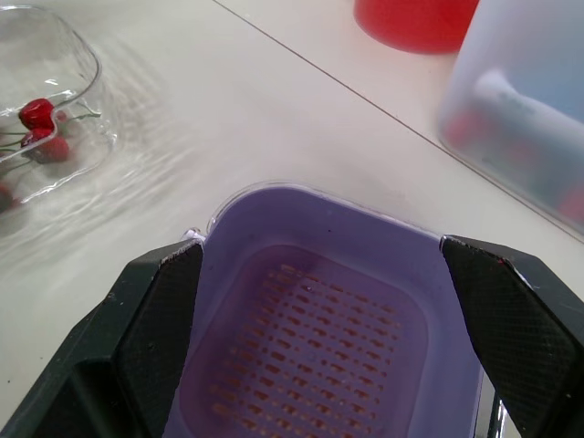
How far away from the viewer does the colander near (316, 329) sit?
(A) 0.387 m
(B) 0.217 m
(B)

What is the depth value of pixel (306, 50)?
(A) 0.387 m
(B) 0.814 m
(A)

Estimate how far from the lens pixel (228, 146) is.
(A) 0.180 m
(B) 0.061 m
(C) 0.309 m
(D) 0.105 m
(C)

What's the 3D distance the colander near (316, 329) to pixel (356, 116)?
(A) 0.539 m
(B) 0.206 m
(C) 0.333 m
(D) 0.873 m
(B)

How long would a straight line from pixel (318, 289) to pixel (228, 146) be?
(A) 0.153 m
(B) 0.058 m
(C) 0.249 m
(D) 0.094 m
(A)

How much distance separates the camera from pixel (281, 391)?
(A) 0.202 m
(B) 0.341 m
(A)

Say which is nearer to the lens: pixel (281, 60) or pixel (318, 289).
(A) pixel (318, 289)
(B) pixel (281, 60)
(A)

